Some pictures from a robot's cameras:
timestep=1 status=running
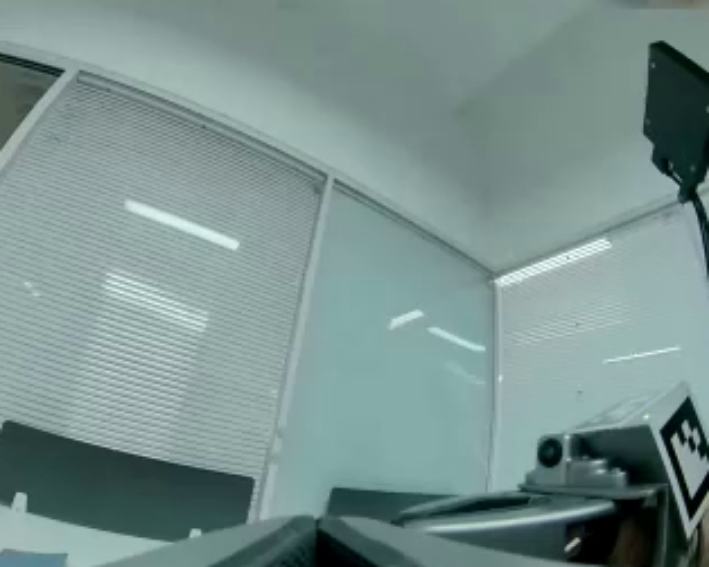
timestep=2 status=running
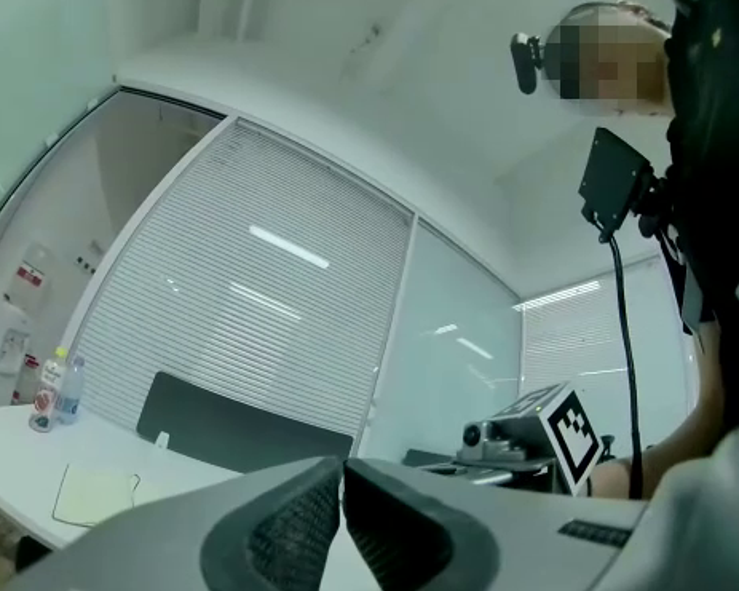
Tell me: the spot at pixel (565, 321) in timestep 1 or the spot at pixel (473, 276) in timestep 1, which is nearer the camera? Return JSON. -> {"result": "spot at pixel (565, 321) in timestep 1"}
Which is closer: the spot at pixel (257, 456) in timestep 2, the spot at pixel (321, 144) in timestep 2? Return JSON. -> {"result": "spot at pixel (257, 456) in timestep 2"}
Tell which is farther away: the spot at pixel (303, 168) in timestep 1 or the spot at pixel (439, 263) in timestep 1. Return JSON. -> {"result": "spot at pixel (439, 263) in timestep 1"}
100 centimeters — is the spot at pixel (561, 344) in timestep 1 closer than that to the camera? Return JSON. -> {"result": false}
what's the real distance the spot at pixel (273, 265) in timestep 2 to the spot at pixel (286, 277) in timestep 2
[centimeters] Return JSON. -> {"result_cm": 7}
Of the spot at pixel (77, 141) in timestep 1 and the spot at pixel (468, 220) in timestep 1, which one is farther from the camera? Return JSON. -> {"result": "spot at pixel (468, 220) in timestep 1"}
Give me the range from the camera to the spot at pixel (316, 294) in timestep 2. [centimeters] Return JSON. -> {"result_cm": 105}
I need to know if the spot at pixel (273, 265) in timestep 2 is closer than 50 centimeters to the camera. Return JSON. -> {"result": false}
